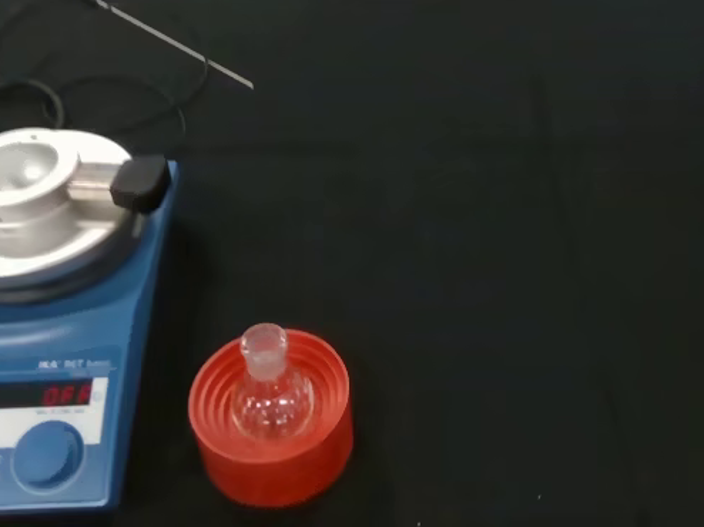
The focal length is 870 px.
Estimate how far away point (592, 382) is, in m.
0.58
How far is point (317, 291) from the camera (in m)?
0.64
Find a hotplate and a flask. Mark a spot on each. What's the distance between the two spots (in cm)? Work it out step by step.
Hotplate: at (29, 442), depth ≈ 49.4 cm
Flask: at (271, 389), depth ≈ 50.6 cm
Offset across the image ≈ 13.6 cm
Depth offset = 50.6 − 49.4 = 1.2 cm
Distance = √(offset across the image² + depth offset²) = √(13.6² + 1.2²) = 13.7 cm
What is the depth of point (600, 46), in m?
0.88
